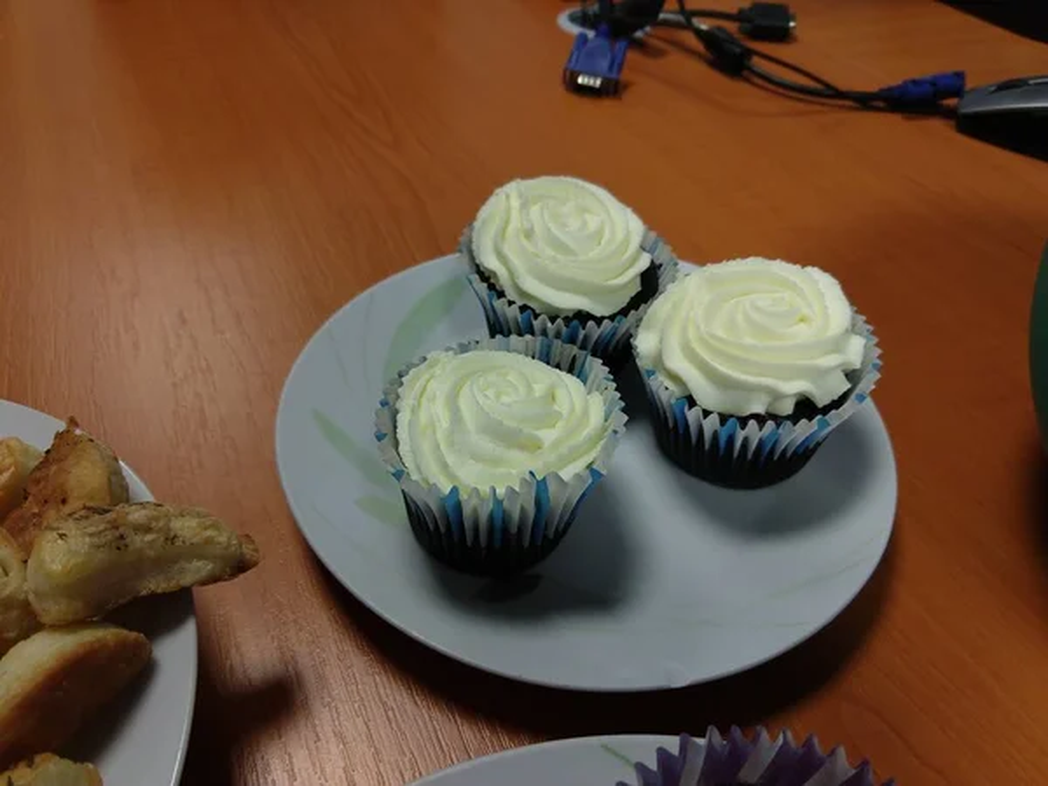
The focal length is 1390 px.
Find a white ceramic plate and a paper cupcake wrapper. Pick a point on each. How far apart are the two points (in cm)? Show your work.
White ceramic plate: pixel (622, 545), depth ≈ 40.7 cm
Paper cupcake wrapper: pixel (514, 507), depth ≈ 37.7 cm
Offset in the image plane ≈ 3.4 cm
Depth offset = 40.7 - 37.7 = 3.0 cm
Straight-line distance = √(offset in the image plane² + depth offset²) = √(3.4² + 3.0²) = 4.5 cm
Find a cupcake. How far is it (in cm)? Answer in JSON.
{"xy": [753, 369], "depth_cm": 41.9}
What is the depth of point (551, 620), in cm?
38.1
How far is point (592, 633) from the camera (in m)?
0.378
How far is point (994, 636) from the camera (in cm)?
39.5
